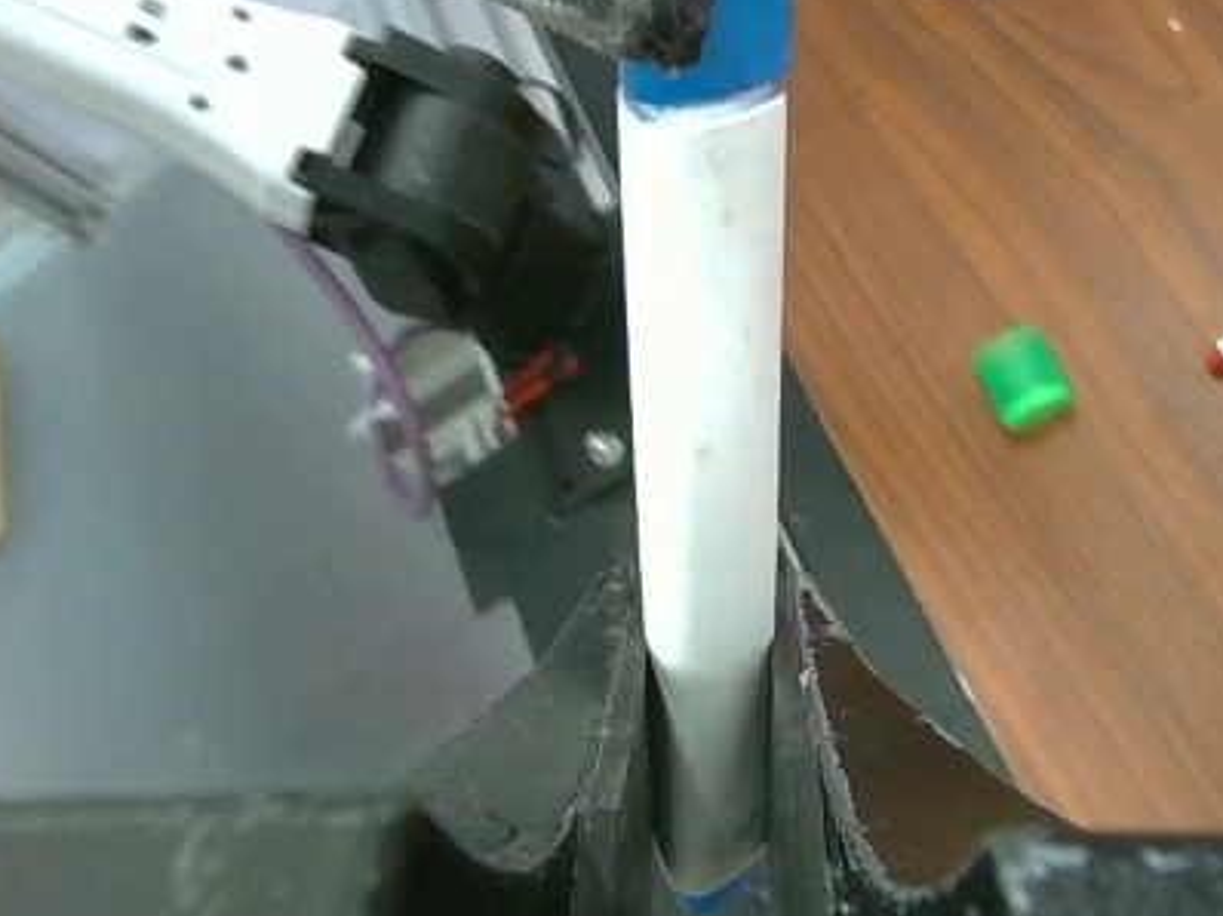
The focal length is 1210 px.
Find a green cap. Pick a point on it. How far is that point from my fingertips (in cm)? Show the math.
Where the fingertips would meet: at (713, 589), depth ≈ 14.9 cm
Green cap: at (1018, 370), depth ≈ 42.6 cm
Forward = object depth − fingertip depth = 42.6 − 14.9 = 27.7 cm
Right of the fingertips ≈ 10.5 cm
Down from the fingertips ≈ -4.4 cm
Distance = √(forward² + right² + down²) = √(27.7² + 10.5² + (-4.4)²) = 29.9 cm
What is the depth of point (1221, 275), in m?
0.42
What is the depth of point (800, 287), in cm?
49.7
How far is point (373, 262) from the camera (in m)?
0.42
